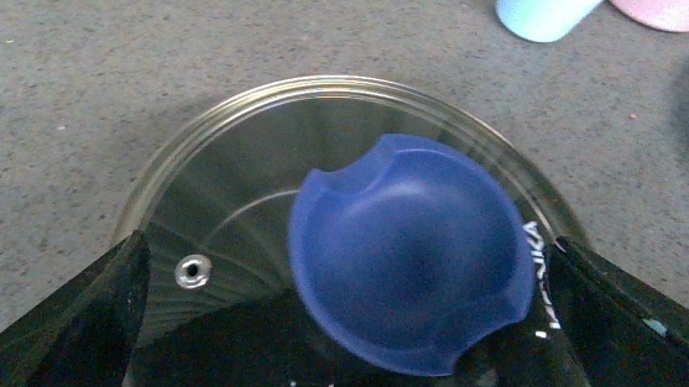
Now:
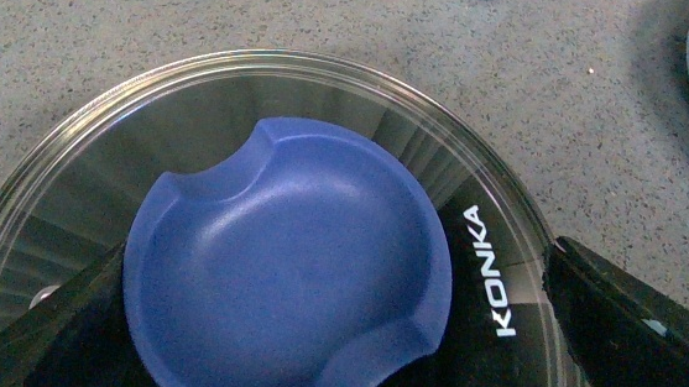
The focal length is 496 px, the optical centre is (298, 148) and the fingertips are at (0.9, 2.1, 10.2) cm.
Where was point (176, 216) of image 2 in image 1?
[325, 203]
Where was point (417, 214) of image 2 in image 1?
[504, 219]
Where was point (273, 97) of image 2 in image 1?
[361, 117]
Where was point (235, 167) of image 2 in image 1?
[363, 167]
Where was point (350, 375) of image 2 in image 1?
[458, 330]
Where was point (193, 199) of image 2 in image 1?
[336, 191]
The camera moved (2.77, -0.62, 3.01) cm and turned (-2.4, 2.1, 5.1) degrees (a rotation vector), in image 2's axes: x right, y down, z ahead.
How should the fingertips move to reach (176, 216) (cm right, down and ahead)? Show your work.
Same point in image 1: (325, 203)
Lens distortion: small
Corrected for the turn = (325, 203) rotated by (2.4, -2.1, -5.1) degrees = (311, 180)
Parallax in x = 311 - 176 = 135 px
Pixels from centre = 311 - 298 = 13 px
Depth = (focal length × move right - pixels from centre × move ahead) / parallax = (496 × 2.77 - 13 × 3.01) / 135 = (1373.92 - 39.13) / 135 = 1334.79 / 135 = 9.9 cm
Right of the camera = (x - centre x) × depth / focal length = (176 - 298) × 9.9 / 496 = -2.4 cm
Down from the camera = (y - centre y) × depth / focal length = (216 - 148) × 9.9 / 496 = 1.4 cm
Offset = (right, down, depth) - fingertips = (-2.4, 1.4, 9.9) - (0.9, 2.1, 10.2) = (-3.3, -0.7, -0.3) cm
Between the fingers? maybe
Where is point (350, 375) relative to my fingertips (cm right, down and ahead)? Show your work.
Same point in image 1: (458, 330)
Lens distortion: small
Corrected for the turn = (458, 330) rotated by (2.4, -2.1, -5.1) degrees = (450, 291)
Parallax in x = 450 - 350 = 100 px
Pixels from centre = 450 - 298 = 152 px
Depth = (focal length × move right - pixels from centre × move ahead) / parallax = (496 × 2.77 - 152 × 3.01) / 100 = (1373.92 - 457.52) / 100 = 916.4 / 100 = 9.2 cm
Right of the camera = (x - centre x) × depth / focal length = (350 - 298) × 9.2 / 496 = 1.0 cm
Down from the camera = (y - centre y) × depth / focal length = (375 - 148) × 9.2 / 496 = 4.2 cm
Offset = (right, down, depth) - fingertips = (1.0, 4.2, 9.2) - (0.9, 2.1, 10.2) = (0.1, 2.1, -1.0) cm
Between the fingers? maybe
